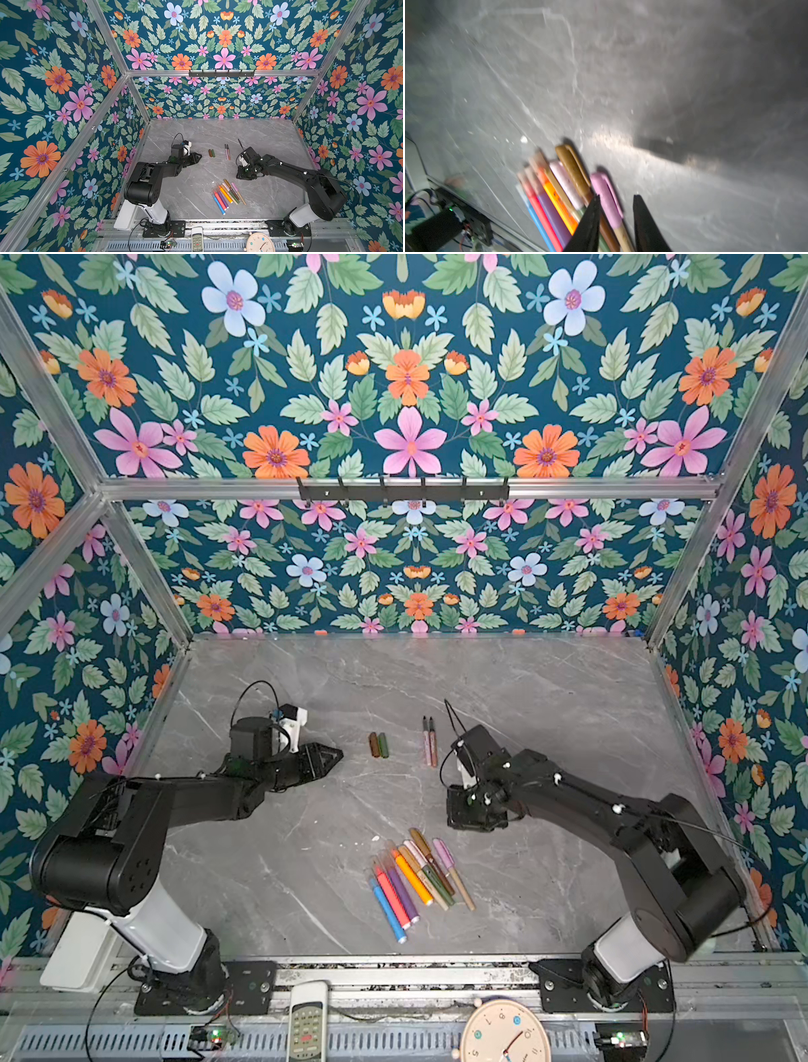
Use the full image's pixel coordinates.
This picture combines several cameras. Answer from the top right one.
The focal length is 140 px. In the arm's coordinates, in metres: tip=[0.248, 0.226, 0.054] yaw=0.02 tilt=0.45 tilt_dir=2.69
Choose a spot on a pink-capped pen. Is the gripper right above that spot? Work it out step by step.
Pink-capped pen: at (606, 196)
Going straight down, the gripper lands at: (632, 166)
Error right in the image ≈ -0.024 m
Error up in the image ≈ -0.035 m
Image right, in the arm's axes = (cos(yaw), sin(yaw)) = (cos(0.02), sin(0.02)) = (1.000, 0.020)
Image up, in the arm's axes = (-sin(yaw), cos(yaw)) = (-0.020, 1.000)
Move = error right × image right + error up × image up = -0.024 × (1.000, 0.020) + (-0.035) × (-0.020, 1.000) = (-0.023, -0.035) m
Goal = tip + move = (0.248, 0.226) + (-0.023, -0.035) = (0.225, 0.191) m
Length of the move = √((-0.023)² + (-0.035)²) = 0.042 m
Lined up (within 0.02 m)? 0.042 ≥ 0.02, so no
